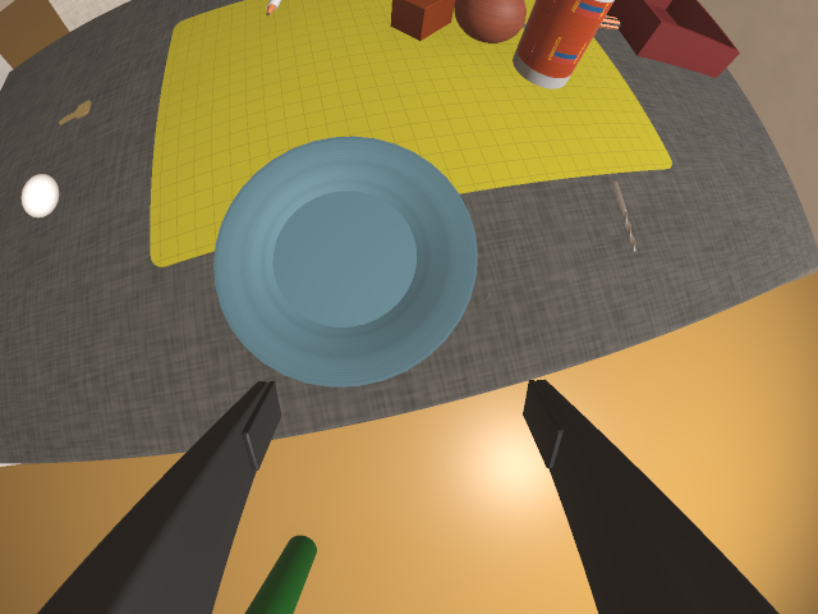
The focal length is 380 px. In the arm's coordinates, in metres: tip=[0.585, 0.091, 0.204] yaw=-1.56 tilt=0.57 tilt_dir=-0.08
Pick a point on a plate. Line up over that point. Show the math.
Plate: pixel (345, 261)
Where the gripper would land: (392, 395)
Error right in the picture ≈ -0.029 m
Error up in the picture ≈ 0.083 m
Picture right, in the arm's axes = (cos(yaw), sin(yaw)) = (cos(-1.56), sin(-1.56)) = (0.011, -1.000)
Picture up, in the arm's axes = (-sin(yaw), cos(yaw)) = (1.000, 0.011)
Move = error right · picture right + error up · picture up = -0.029 · (0.011, -1.000) + 0.083 · (1.000, 0.011) = (0.083, 0.030) m
Goal = tip + move = (0.585, 0.091) + (0.083, 0.030) = (0.668, 0.121) m
Distance to move = √(0.083² + 0.030²) = 0.088 m
Lined up already (within 0.02 m)? 0.088 ≥ 0.02, so no
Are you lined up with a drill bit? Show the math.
Drill bit: pixel (624, 214)
Where the gripper would land: (392, 395)
Error right in the picture ≈ 0.185 m
Error up in the picture ≈ 0.132 m
Picture right, in the arm's axes = (cos(yaw), sin(yaw)) = (cos(-1.56), sin(-1.56)) = (0.011, -1.000)
Picture up, in the arm's axes = (-sin(yaw), cos(yaw)) = (1.000, 0.011)
Move = error right · picture right + error up · picture up = 0.185 · (0.011, -1.000) + 0.132 · (1.000, 0.011) = (0.134, -0.184) m
Goal = tip + move = (0.585, 0.091) + (0.134, -0.184) = (0.719, -0.093) m
Distance to move = √(0.134² + (-0.184)²) = 0.228 m
Lined up (within 0.02 m)? 0.228 ≥ 0.02, so no
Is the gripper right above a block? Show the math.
Block: pixel (421, 17)
Where the gripper would land: (392, 395)
Error right in the picture ≈ 0.021 m
Error up in the picture ≈ 0.308 m
Picture right, in the arm's axes = (cos(yaw), sin(yaw)) = (cos(-1.56), sin(-1.56)) = (0.011, -1.000)
Picture up, in the arm's axes = (-sin(yaw), cos(yaw)) = (1.000, 0.011)
Move = error right · picture right + error up · picture up = 0.021 · (0.011, -1.000) + 0.308 · (1.000, 0.011) = (0.308, -0.018) m
Goal = tip + move = (0.585, 0.091) + (0.308, -0.018) = (0.893, 0.073) m
Distance to move = √(0.308² + (-0.018)²) = 0.309 m
Lined up (within 0.02 m)? 0.309 ≥ 0.02, so no
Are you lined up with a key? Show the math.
Key: pixel (78, 113)
Where the gripper would land: (392, 395)
Error right in the picture ≈ -0.334 m
Error up in the picture ≈ 0.260 m
Picture right, in the arm's axes = (cos(yaw), sin(yaw)) = (cos(-1.56), sin(-1.56)) = (0.011, -1.000)
Picture up, in the arm's axes = (-sin(yaw), cos(yaw)) = (1.000, 0.011)
Move = error right · picture right + error up · picture up = -0.334 · (0.011, -1.000) + 0.260 · (1.000, 0.011) = (0.256, 0.337) m
Goal = tip + move = (0.585, 0.091) + (0.256, 0.337) = (0.841, 0.428) m
Distance to move = √(0.256² + 0.337²) = 0.423 m
Lined up (within 0.02 m)? 0.423 ≥ 0.02, so no
